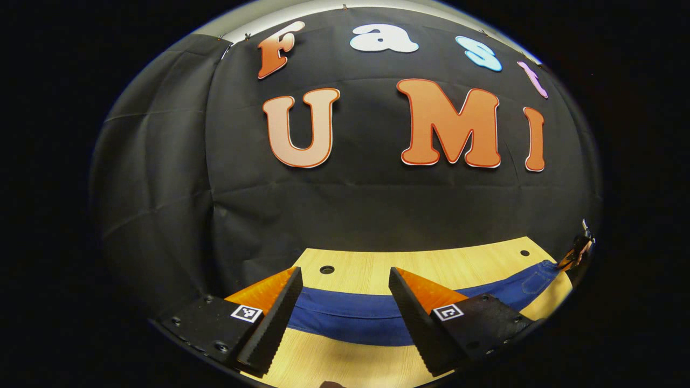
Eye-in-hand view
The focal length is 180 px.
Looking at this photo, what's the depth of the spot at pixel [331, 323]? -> 352mm
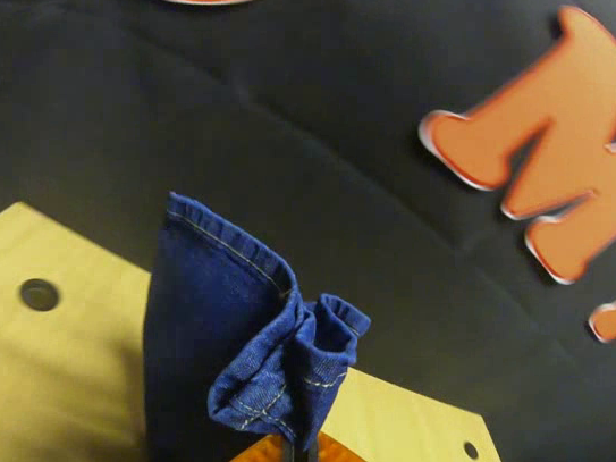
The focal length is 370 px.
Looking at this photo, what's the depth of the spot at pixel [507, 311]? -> 555mm
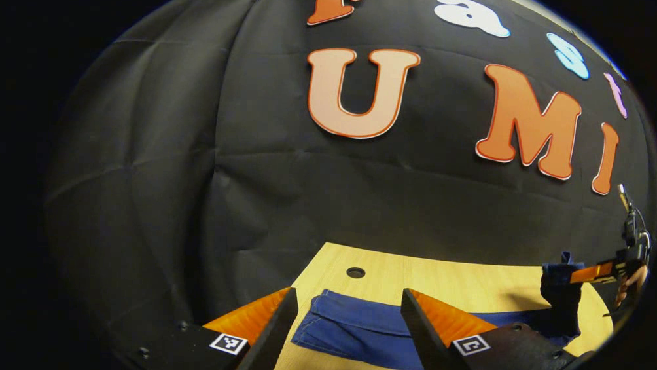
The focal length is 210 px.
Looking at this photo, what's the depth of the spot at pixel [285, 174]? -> 657mm
